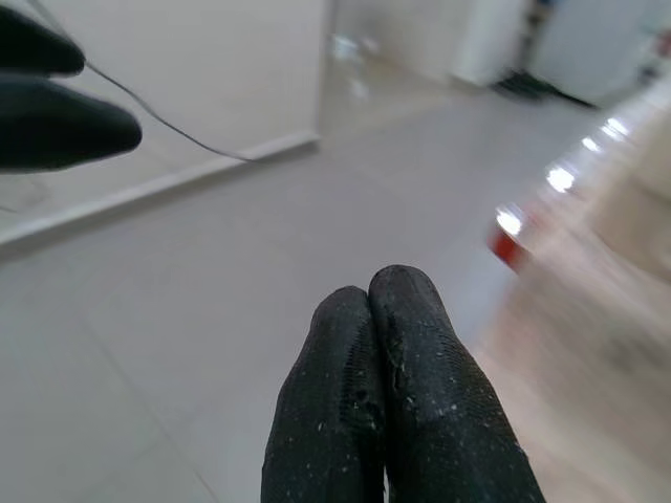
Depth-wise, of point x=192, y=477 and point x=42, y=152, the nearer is point x=42, y=152.
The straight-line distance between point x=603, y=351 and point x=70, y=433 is 0.99 meters.
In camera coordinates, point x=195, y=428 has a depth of 0.90 meters.
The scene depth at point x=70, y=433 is 0.87 meters.
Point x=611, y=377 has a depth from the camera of 0.23 meters.
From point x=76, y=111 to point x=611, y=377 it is 0.30 meters.
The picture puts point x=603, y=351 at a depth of 0.23 meters.
